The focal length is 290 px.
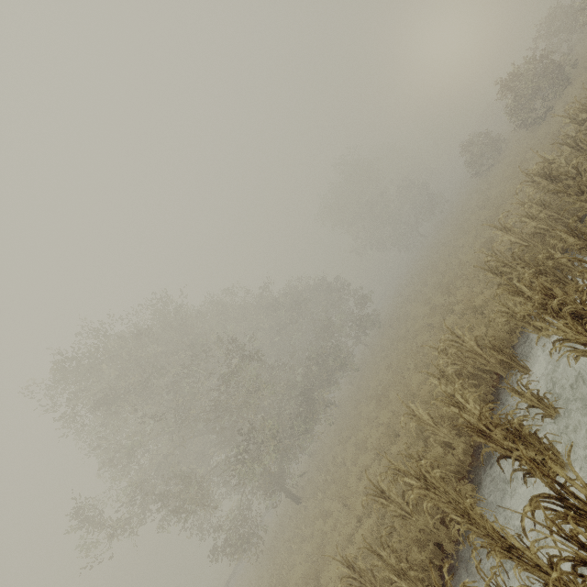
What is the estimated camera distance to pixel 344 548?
9.26m

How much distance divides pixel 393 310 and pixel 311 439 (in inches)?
699

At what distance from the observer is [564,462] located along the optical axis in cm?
462

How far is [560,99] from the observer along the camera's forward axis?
16328mm

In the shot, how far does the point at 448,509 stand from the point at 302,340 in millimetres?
26297

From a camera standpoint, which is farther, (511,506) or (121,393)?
(121,393)

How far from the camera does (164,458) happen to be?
17875 millimetres

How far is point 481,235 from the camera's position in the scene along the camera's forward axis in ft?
52.5

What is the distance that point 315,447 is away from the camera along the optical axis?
2606cm

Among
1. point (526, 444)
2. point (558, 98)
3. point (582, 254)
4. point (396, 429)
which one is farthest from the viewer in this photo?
point (558, 98)

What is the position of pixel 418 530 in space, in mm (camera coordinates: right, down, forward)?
(2578, 4882, 6043)

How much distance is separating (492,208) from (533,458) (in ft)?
50.6

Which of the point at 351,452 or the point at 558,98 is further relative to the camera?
the point at 558,98

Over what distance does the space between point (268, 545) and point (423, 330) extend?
18032mm

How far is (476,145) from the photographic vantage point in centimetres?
2552

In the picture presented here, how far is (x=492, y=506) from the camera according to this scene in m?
5.55

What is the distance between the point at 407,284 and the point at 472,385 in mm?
26776

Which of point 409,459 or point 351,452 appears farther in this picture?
point 351,452

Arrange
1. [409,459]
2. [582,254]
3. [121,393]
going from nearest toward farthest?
[582,254] → [409,459] → [121,393]

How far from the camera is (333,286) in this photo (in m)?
31.0
